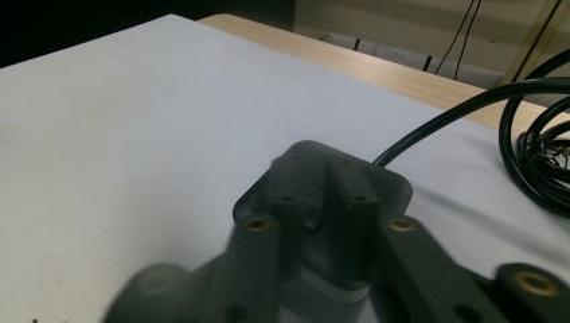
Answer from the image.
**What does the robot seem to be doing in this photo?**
Reaching to grasp a dark device

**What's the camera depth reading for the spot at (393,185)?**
12.3 cm.

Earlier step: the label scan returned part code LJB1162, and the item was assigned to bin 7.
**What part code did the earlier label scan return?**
The label scan returned part code LJB1162.

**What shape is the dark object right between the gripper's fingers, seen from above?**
A square with rounded corners

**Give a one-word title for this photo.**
Grasping

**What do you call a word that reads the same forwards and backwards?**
A palindrome

